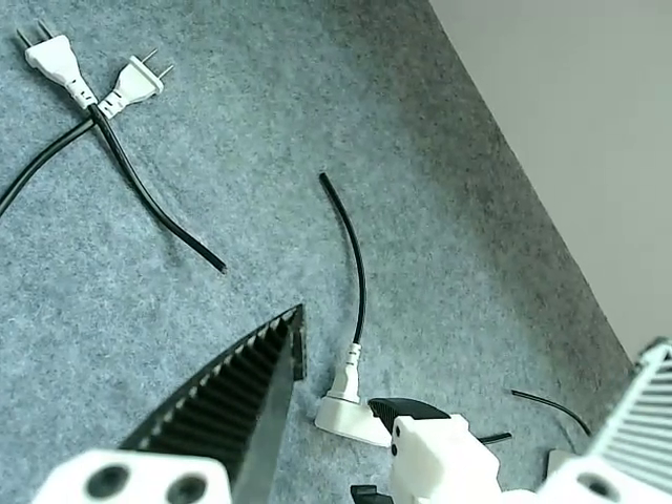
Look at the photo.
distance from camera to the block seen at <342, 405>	12.2 in
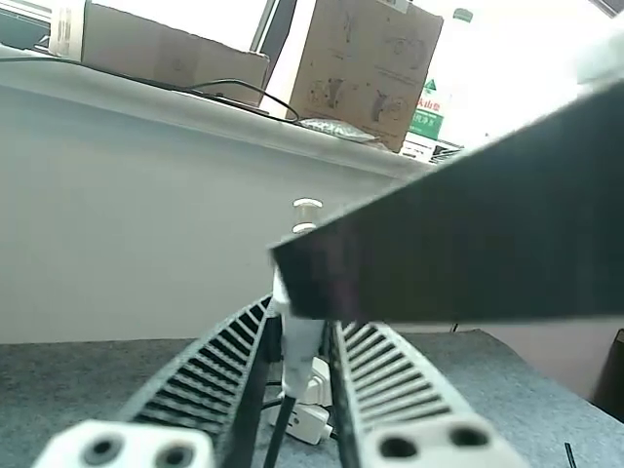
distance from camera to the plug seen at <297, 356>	5.0 in
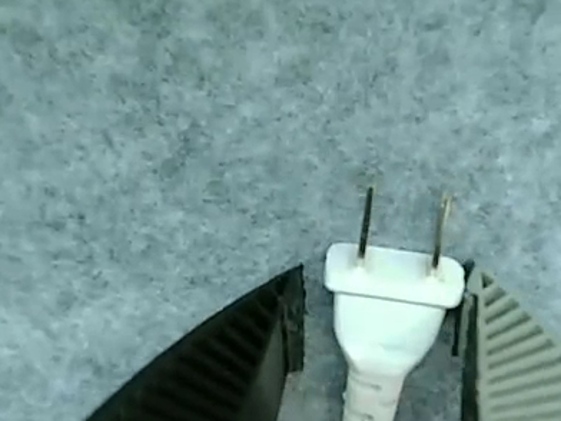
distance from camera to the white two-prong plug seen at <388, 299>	4.5 in
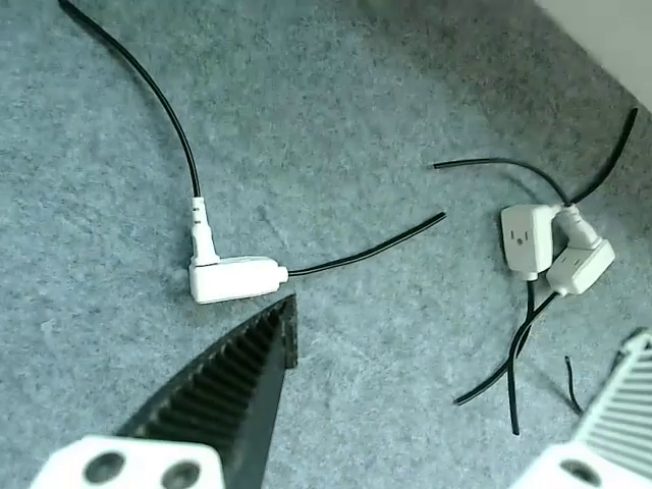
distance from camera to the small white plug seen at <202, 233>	10.3 in
